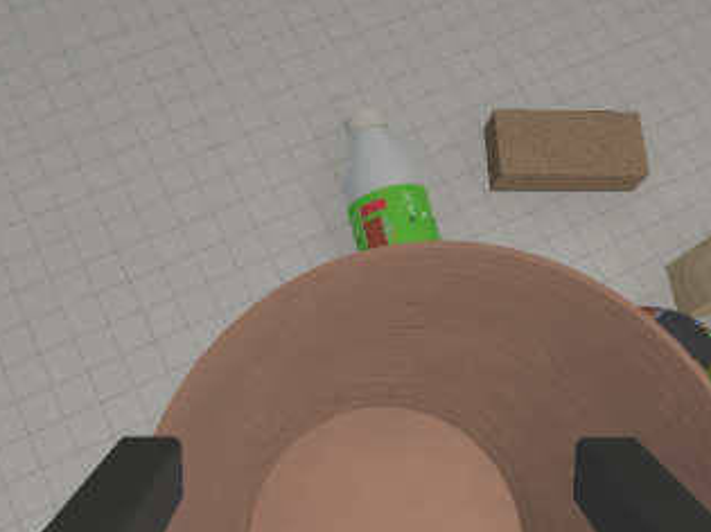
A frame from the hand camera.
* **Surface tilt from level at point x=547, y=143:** 0 deg
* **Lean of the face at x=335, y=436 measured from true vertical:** 90 deg
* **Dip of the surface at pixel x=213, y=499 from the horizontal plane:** 78 deg
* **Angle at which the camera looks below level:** 69 deg
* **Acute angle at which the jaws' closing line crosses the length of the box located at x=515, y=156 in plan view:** 2 deg
